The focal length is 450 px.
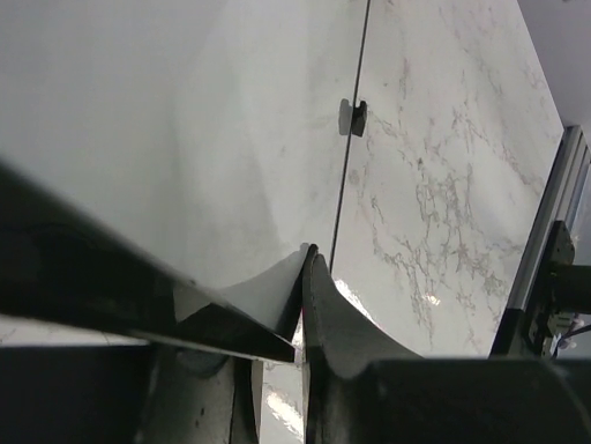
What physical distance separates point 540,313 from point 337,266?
1.227 ft

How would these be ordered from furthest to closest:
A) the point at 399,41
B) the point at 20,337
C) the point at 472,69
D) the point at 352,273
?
the point at 472,69 → the point at 399,41 → the point at 352,273 → the point at 20,337

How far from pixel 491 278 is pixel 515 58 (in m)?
0.29

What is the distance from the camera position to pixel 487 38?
53.6cm

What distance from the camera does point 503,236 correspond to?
1.768ft

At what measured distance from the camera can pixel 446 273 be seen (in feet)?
1.47

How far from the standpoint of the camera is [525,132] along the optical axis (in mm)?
599

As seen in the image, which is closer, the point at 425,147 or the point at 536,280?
the point at 425,147

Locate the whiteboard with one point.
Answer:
[141,100]

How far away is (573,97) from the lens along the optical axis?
728 millimetres

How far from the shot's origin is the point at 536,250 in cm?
59.4

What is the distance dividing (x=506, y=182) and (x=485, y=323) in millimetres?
173

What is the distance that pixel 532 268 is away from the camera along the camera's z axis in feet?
1.91

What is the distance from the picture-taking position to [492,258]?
518 mm

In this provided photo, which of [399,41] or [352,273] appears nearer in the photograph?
[352,273]

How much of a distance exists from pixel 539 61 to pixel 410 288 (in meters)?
0.52

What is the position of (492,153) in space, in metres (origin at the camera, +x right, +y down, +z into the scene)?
(0.230, -0.081, 0.529)

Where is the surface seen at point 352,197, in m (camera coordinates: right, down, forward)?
(0.045, -0.020, 0.359)

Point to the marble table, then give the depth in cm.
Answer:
[453, 157], 46.6 cm
